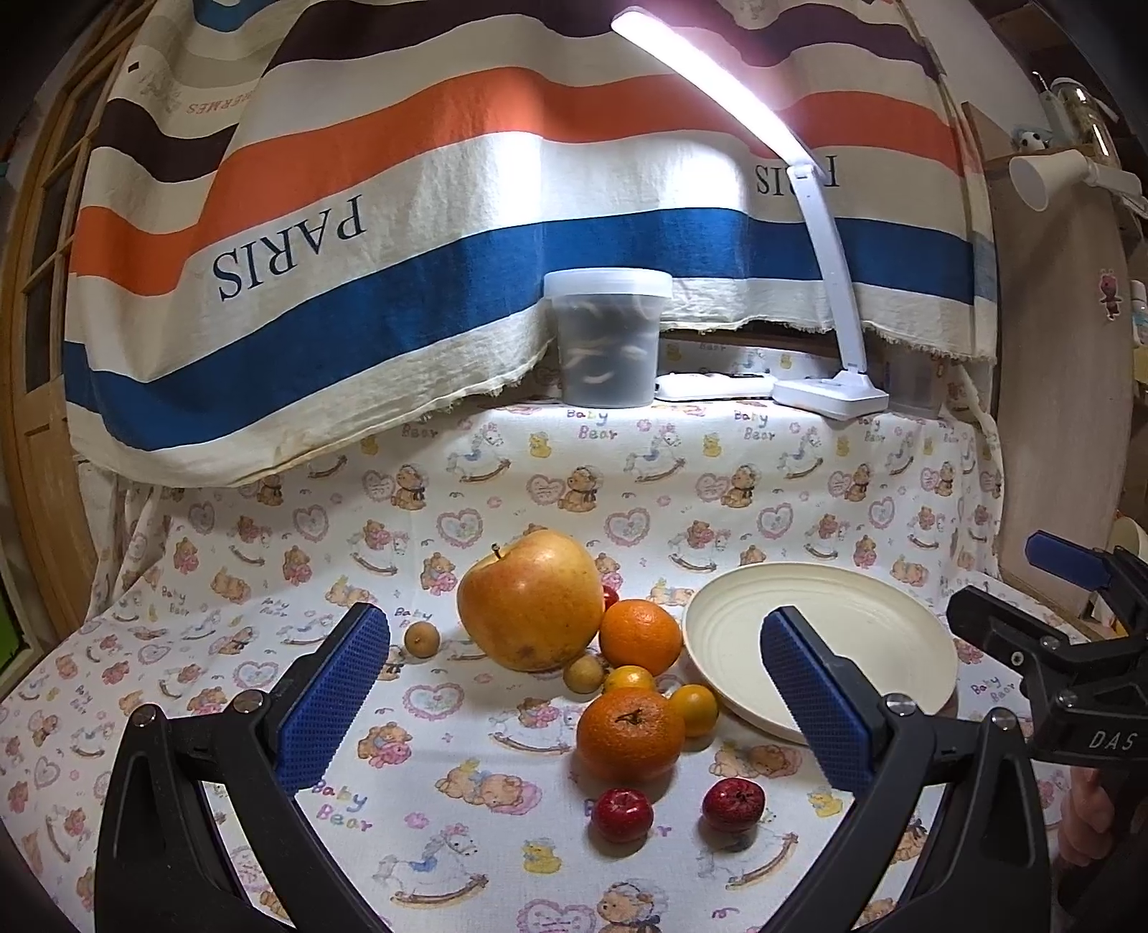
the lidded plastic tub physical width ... 8.3 cm.
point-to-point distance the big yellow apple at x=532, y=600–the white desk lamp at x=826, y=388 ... 30.8 cm.
